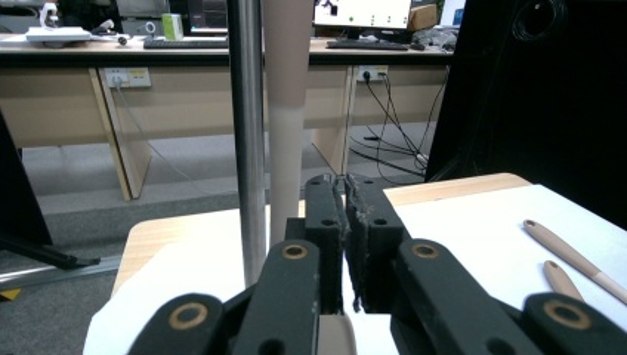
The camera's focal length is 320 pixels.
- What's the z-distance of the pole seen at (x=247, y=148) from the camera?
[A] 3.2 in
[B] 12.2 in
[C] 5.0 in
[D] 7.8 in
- [D] 7.8 in
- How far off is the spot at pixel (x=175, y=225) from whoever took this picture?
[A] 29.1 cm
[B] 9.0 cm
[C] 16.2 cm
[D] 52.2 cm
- [D] 52.2 cm
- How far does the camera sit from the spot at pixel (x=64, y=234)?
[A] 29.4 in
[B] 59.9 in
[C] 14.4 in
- [B] 59.9 in
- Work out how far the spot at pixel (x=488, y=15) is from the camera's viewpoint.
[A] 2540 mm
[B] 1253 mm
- [B] 1253 mm
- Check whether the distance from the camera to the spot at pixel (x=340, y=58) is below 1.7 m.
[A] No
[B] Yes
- [B] Yes
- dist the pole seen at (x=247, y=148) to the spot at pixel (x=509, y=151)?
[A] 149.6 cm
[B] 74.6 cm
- [A] 149.6 cm
